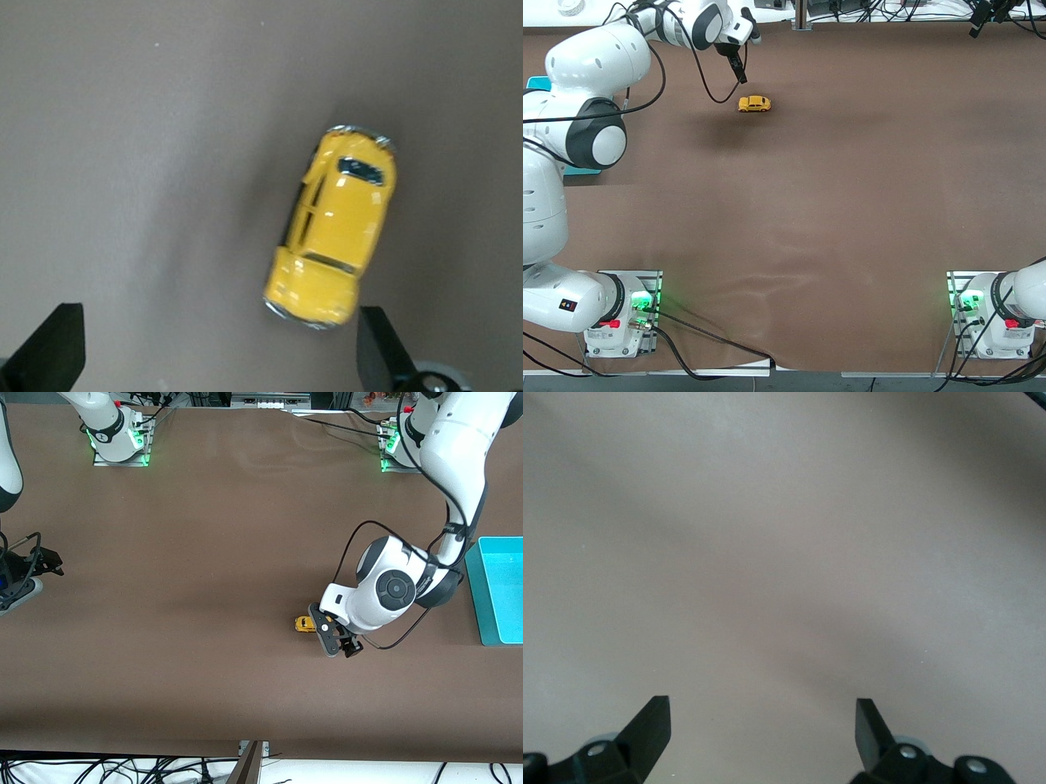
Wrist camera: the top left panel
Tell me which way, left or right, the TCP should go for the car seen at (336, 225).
Right.
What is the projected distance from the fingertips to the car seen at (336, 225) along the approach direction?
Roughly 7.3 cm.
